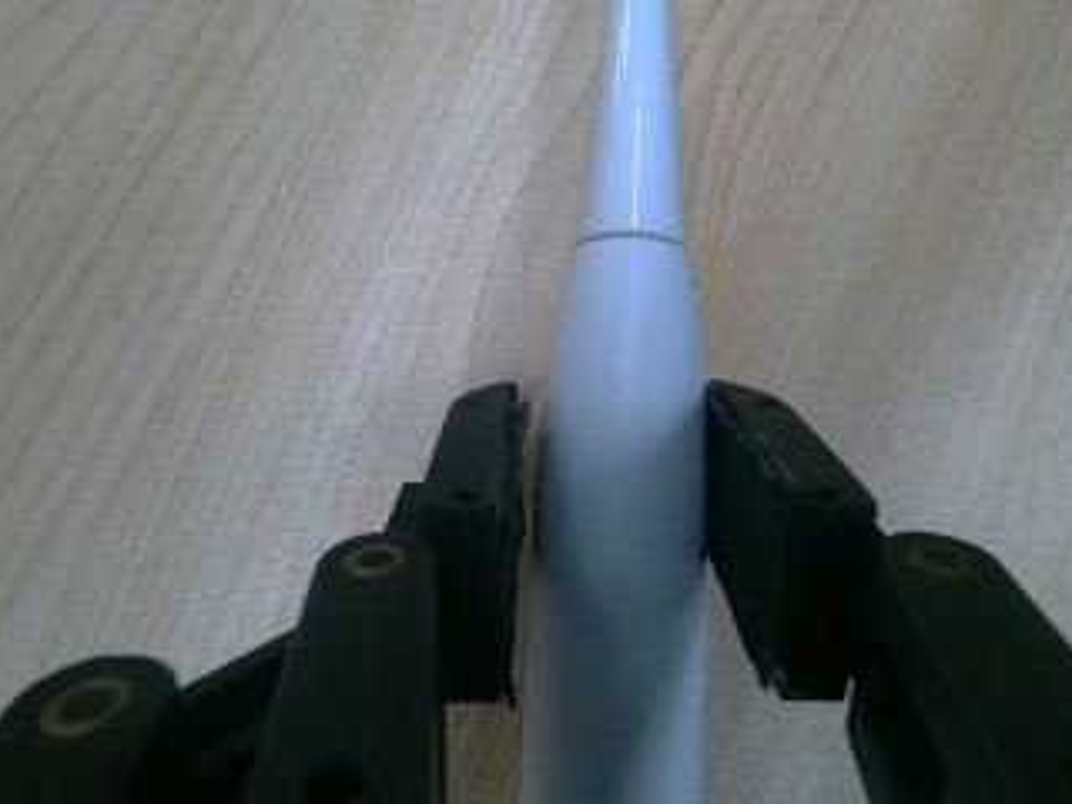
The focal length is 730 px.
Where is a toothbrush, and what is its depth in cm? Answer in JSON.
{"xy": [618, 658], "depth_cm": 8.5}
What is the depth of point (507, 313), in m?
0.117
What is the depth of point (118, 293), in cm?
11.4
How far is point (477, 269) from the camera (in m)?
0.117
